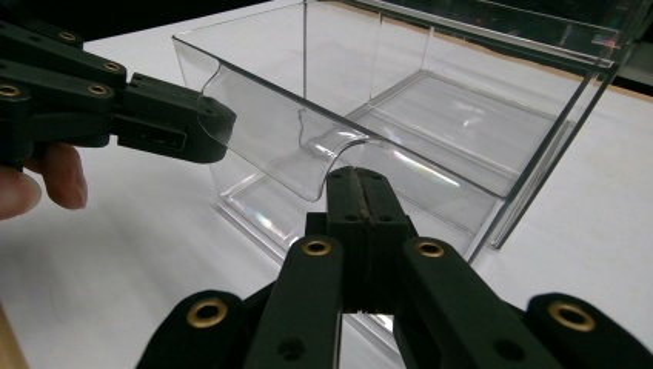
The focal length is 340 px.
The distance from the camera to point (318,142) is 9.9 centimeters.
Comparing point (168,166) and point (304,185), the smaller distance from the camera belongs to point (304,185).
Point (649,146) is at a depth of 28.7 centimeters.
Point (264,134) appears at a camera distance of 11.6 centimeters.
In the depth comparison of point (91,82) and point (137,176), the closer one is point (91,82).
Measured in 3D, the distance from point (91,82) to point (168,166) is 13.6 centimeters.
